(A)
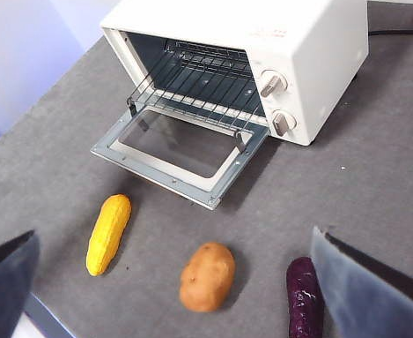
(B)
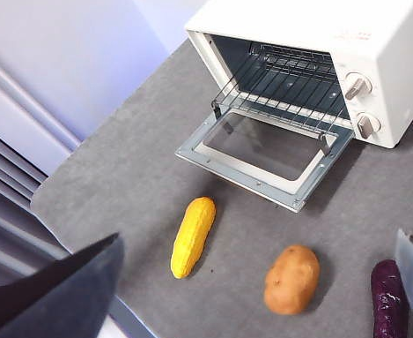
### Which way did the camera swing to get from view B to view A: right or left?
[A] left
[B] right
B

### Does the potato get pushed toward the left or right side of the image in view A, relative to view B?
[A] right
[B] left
B

